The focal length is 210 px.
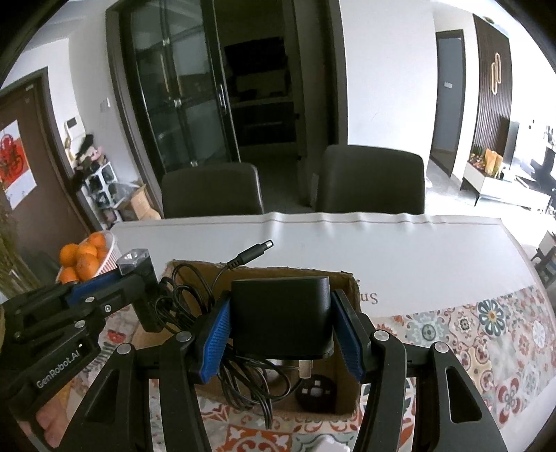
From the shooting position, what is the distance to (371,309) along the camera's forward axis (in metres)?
0.337

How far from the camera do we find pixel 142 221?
2.091ft

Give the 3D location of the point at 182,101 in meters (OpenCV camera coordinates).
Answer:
(-0.681, -0.949, 1.133)

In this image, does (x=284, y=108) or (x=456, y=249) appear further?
(x=284, y=108)

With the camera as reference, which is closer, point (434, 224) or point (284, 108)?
point (434, 224)

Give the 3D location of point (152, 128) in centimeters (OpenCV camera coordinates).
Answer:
(-98.3, -84.7, 125.1)

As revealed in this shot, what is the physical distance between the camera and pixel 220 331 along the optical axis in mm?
88

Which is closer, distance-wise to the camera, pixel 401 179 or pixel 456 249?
pixel 456 249

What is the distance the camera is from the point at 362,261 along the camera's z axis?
41.8cm

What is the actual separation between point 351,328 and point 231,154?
150.5 cm

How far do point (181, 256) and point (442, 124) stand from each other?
3.641 metres

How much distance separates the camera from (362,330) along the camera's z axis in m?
0.080

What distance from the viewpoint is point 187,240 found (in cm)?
53.0

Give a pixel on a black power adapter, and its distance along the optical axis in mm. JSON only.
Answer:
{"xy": [281, 313], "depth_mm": 100}

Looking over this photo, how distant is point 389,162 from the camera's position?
2.000ft

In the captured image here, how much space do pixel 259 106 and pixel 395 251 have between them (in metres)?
2.975

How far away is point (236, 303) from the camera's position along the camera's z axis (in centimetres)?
10.5

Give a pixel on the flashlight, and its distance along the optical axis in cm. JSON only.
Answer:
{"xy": [147, 310], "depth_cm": 13.9}

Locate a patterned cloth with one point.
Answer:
(487, 330)

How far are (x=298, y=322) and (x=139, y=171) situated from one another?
1845 mm
